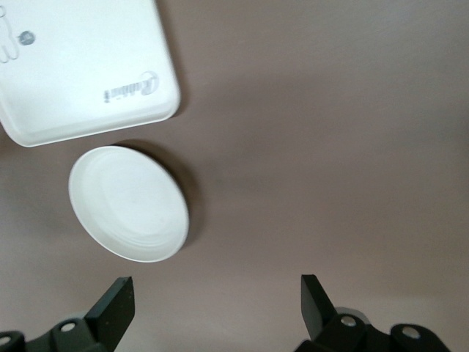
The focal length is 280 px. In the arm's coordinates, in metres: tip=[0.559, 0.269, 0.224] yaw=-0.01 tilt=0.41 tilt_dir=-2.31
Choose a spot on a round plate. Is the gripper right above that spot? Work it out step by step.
Round plate: pixel (128, 203)
Spot straight below the gripper: (274, 155)
Gap right in the image ≈ -0.227 m
Gap up in the image ≈ -0.097 m
Image right, in the arm's axes = (cos(yaw), sin(yaw)) = (cos(-0.01), sin(-0.01)) = (1.000, -0.010)
Image up, in the arm's axes = (-sin(yaw), cos(yaw)) = (0.010, 1.000)
Move = gap right × image right + gap up × image up = -0.227 × (1.000, -0.010) + (-0.097) × (0.010, 1.000) = (-0.228, -0.095) m
New position = tip + move = (0.559, 0.269) + (-0.228, -0.095) = (0.331, 0.174) m
Distance to move = √((-0.228)² + (-0.095)²) = 0.247 m
Lined up (within 0.02 m)? 0.247 ≥ 0.02, so no
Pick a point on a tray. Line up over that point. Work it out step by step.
Tray: pixel (80, 72)
Spot straight below the gripper: (274, 155)
Gap right in the image ≈ -0.265 m
Gap up in the image ≈ 0.099 m
Image right, in the arm's axes = (cos(yaw), sin(yaw)) = (cos(-0.01), sin(-0.01)) = (1.000, -0.010)
Image up, in the arm's axes = (-sin(yaw), cos(yaw)) = (0.010, 1.000)
Move = gap right × image right + gap up × image up = -0.265 × (1.000, -0.010) + 0.099 × (0.010, 1.000) = (-0.264, 0.102) m
New position = tip + move = (0.559, 0.269) + (-0.264, 0.102) = (0.295, 0.371) m
Distance to move = √((-0.264)² + 0.102²) = 0.283 m
Lined up before moving (within 0.02 m)? 0.283 ≥ 0.02, so no
